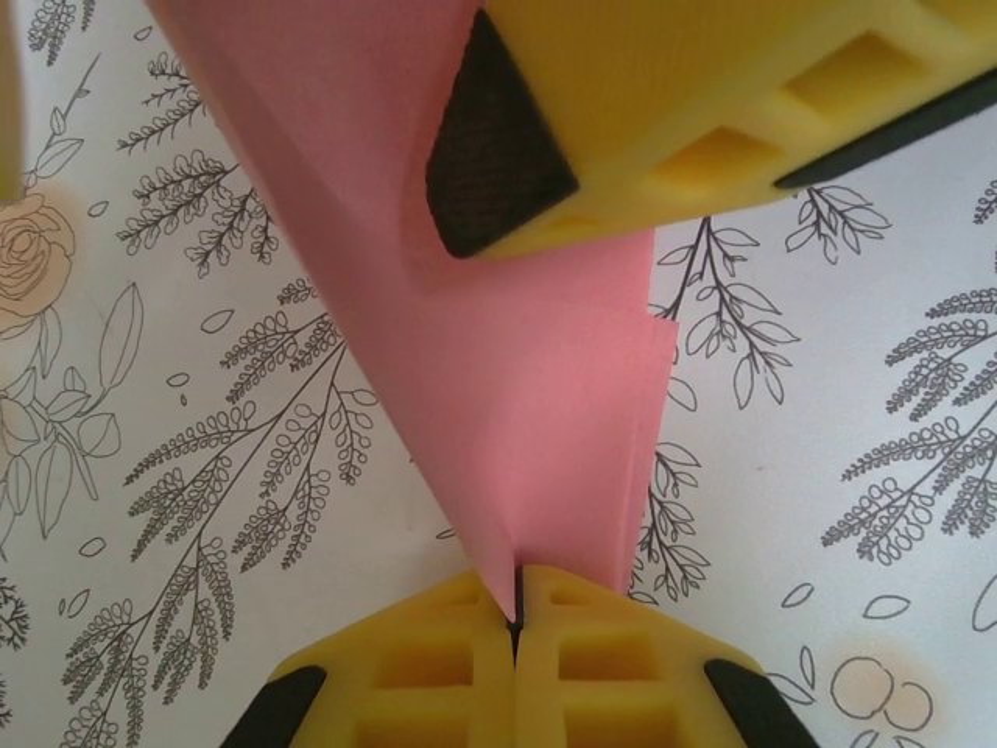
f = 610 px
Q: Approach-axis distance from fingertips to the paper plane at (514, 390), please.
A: 1.7 cm.
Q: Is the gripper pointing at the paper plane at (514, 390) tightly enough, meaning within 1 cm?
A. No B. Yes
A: A
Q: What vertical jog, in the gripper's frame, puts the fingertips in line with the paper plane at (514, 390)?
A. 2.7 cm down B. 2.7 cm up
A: B
